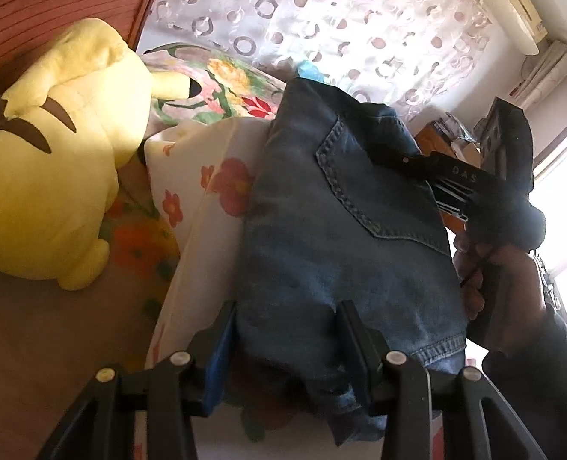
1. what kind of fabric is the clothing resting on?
white fabric with red flowers
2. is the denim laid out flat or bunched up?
It's bunched up and folded over, not laid flat.
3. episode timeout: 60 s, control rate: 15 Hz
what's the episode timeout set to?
The episode timeout is 60 s.
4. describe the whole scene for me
A pair of dark blue jeans is bunched up on floral fabric, with black gripper fingers in the foreground. A yellow plush toy lies on the left, and on the right a hand holds a black handheld device. Behind them is a pale sheer curtain with a circle pattern.
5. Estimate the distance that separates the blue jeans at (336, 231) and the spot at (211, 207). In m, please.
~0.075 m
